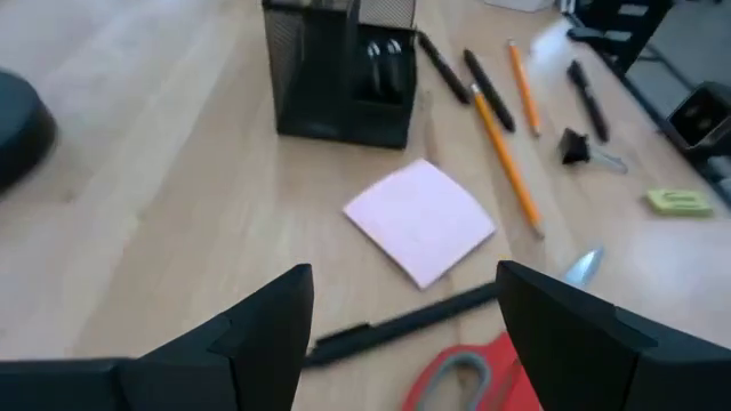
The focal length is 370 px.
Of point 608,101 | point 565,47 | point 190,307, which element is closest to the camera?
point 190,307

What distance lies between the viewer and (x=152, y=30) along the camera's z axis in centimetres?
39.2

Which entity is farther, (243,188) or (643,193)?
(643,193)

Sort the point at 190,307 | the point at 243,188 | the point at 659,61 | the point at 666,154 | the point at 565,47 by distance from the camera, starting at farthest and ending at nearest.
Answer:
the point at 659,61 → the point at 565,47 → the point at 666,154 → the point at 243,188 → the point at 190,307

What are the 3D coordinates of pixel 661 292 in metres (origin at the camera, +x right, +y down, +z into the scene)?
(0.180, 0.051, 0.224)

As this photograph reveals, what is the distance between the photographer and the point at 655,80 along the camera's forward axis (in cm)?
226.3

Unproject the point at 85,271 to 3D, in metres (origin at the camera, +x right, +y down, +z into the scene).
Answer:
(-0.156, 0.034, 0.202)

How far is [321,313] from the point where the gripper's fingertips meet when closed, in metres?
0.101

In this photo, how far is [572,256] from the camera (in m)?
0.237

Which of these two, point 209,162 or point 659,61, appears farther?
point 659,61

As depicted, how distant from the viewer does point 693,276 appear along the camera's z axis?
0.234 m

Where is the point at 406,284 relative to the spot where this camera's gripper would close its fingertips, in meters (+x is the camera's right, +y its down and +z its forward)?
(0.011, 0.024, 0.103)

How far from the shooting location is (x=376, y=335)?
0.186m

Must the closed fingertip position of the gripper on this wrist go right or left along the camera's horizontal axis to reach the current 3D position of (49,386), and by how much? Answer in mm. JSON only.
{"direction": "left", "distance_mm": 41}

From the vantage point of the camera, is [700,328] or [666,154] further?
[666,154]

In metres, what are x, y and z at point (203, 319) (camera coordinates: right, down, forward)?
(-0.085, 0.057, 0.190)

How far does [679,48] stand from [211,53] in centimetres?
340.0

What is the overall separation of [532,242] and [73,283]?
0.888ft

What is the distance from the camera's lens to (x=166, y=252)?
214mm

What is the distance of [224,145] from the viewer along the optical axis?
0.919ft

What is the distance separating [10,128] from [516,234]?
33.4cm

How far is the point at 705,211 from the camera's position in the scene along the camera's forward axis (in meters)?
0.270

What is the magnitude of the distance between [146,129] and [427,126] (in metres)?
0.226

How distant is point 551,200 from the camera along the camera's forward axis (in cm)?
27.0

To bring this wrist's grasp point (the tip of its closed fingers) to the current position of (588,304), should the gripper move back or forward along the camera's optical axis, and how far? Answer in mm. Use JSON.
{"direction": "back", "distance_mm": 35}

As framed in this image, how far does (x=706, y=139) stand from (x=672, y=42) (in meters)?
3.253

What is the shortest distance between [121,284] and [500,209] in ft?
0.781
